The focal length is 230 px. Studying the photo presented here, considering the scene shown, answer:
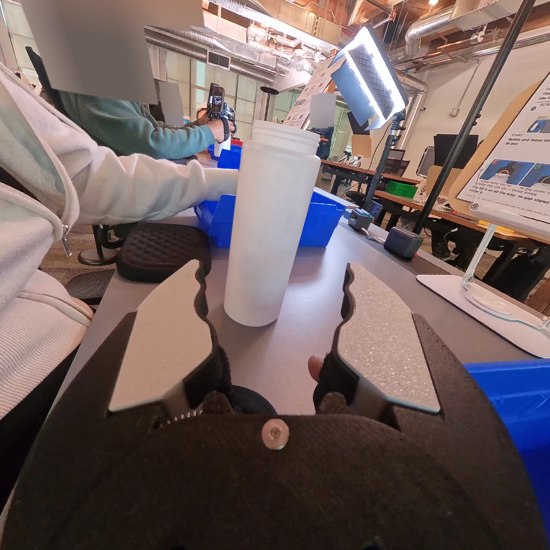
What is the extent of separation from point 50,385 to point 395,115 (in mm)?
1161

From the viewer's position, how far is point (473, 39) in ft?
10.244

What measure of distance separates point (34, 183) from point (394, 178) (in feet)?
8.914

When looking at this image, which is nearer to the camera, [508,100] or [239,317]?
[239,317]

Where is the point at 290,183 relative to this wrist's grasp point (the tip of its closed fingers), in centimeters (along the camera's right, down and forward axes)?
(1.5, -6.7, 4.5)

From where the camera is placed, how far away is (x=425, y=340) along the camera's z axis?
7.8 cm

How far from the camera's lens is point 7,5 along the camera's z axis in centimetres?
355.5

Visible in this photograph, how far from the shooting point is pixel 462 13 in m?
2.743

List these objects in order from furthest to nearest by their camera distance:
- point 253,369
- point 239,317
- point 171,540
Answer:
point 239,317, point 253,369, point 171,540

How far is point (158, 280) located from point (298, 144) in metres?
0.240

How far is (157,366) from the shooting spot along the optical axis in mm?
68

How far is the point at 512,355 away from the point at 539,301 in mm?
2512

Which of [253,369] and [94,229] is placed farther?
[94,229]

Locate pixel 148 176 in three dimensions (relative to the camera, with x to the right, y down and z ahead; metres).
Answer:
(-0.228, -0.179, 0.416)

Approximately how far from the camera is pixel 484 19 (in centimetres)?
270.8

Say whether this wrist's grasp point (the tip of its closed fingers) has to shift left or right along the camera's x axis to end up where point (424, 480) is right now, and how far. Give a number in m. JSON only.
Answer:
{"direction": "right", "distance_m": 0.030}

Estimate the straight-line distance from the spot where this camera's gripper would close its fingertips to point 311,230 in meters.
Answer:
0.376

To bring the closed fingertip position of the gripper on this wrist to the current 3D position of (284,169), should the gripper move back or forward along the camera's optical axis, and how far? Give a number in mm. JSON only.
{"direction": "forward", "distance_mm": 39}

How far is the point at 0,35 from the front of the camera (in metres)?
3.449

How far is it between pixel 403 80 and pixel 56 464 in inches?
254.20

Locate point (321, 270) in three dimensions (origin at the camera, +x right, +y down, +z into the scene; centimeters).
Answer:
(8.8, -0.8, 43.7)

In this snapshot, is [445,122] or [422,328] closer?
[422,328]

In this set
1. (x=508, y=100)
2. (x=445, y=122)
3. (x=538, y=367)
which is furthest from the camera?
(x=445, y=122)

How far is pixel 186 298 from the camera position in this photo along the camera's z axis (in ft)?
0.310

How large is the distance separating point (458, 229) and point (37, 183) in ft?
6.773

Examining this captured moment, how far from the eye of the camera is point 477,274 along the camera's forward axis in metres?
2.453

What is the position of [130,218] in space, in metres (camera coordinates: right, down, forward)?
(-0.277, -0.108, 0.442)
